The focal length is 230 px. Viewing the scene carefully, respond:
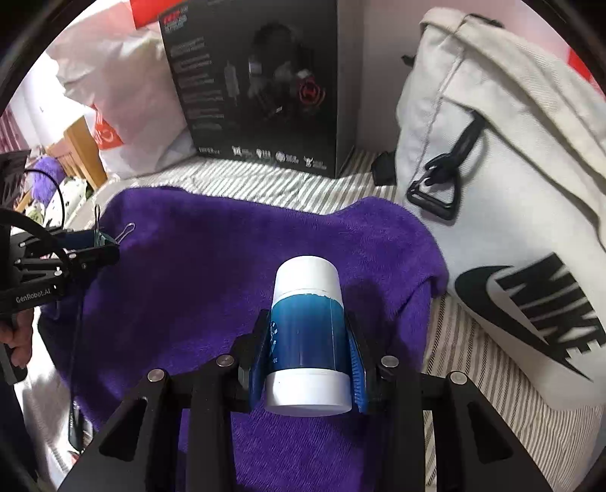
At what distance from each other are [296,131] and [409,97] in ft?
0.41

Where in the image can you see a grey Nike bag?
(511, 189)

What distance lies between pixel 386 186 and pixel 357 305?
0.493 feet

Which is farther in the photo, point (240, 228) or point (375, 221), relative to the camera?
point (240, 228)

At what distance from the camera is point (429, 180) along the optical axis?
0.12 m

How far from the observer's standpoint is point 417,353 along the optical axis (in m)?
0.11

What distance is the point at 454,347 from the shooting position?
0.14 m

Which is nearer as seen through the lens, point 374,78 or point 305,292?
point 305,292

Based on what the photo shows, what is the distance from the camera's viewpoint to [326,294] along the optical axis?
10.3cm

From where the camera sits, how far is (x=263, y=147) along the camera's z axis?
244 mm

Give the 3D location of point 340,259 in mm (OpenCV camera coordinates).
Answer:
(23, 1, 163)

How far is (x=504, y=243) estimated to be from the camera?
92 mm

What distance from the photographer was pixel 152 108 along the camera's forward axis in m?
0.20

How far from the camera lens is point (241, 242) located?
7.34 inches

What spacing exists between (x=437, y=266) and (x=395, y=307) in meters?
0.04

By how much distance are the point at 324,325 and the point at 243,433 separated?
0.10 metres

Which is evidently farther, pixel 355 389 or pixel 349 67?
pixel 349 67

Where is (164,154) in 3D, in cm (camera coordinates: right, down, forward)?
(-21.1, -15.1, 27.1)
